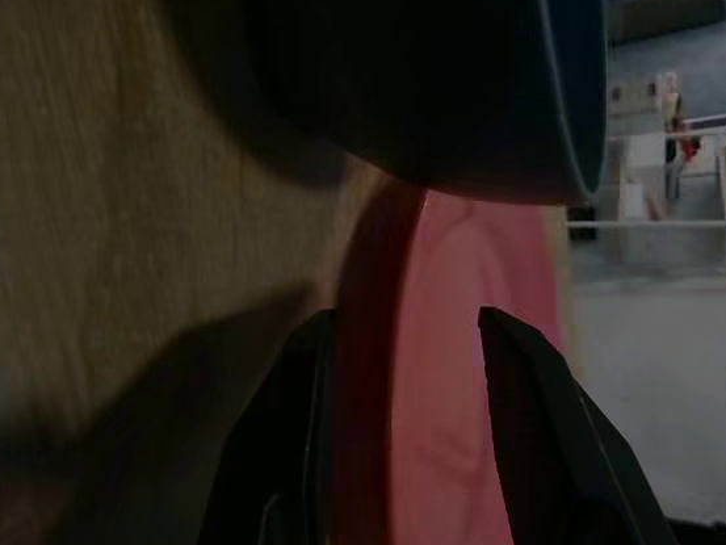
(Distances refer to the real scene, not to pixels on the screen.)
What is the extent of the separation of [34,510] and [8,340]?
0.02 m

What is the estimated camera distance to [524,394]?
84 millimetres

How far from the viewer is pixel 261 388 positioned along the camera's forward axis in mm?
77

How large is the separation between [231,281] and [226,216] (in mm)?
13

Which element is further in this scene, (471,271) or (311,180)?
(471,271)

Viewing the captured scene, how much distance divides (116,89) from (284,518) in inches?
2.57

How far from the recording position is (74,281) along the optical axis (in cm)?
7.5

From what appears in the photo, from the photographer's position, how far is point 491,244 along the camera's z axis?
23.3cm

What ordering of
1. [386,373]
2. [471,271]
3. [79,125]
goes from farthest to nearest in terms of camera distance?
[471,271]
[386,373]
[79,125]

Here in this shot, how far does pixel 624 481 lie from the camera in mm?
68

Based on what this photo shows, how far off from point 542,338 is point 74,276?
0.250ft

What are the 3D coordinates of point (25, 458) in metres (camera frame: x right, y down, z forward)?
(-0.046, 0.025, 0.071)

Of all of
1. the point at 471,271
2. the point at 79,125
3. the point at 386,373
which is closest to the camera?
the point at 79,125

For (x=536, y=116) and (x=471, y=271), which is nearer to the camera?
(x=536, y=116)

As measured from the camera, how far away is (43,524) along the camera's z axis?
7.4 cm

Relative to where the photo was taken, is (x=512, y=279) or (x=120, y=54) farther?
(x=512, y=279)

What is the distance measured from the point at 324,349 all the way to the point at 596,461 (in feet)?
0.13

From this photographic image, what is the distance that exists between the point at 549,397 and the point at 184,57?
0.08 metres

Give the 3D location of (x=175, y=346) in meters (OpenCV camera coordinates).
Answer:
(-0.032, 0.012, 0.090)

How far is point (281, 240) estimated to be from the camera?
11.8cm

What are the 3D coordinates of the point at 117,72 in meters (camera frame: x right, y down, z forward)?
(-0.037, -0.030, 0.079)

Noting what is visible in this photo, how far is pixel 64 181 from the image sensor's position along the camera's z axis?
0.240ft

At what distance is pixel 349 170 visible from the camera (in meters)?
0.14
